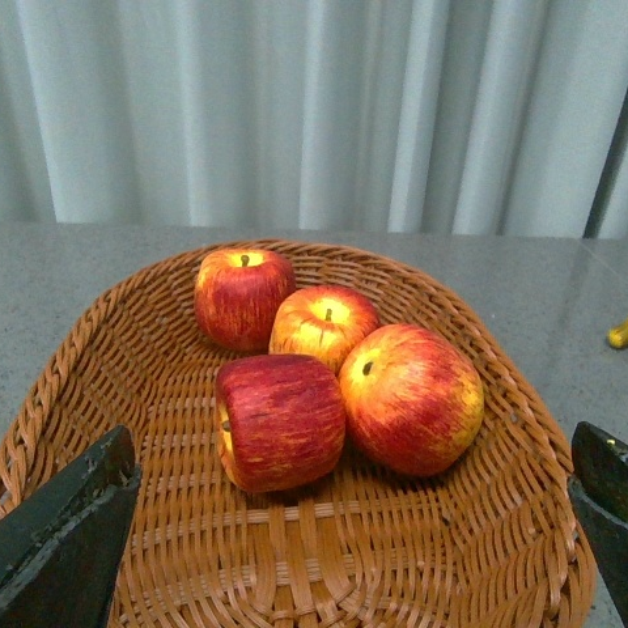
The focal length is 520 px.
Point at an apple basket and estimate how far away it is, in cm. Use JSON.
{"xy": [478, 543], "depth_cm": 22.3}
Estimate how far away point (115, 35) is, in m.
0.559
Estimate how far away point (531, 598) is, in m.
0.173
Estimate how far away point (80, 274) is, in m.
0.510
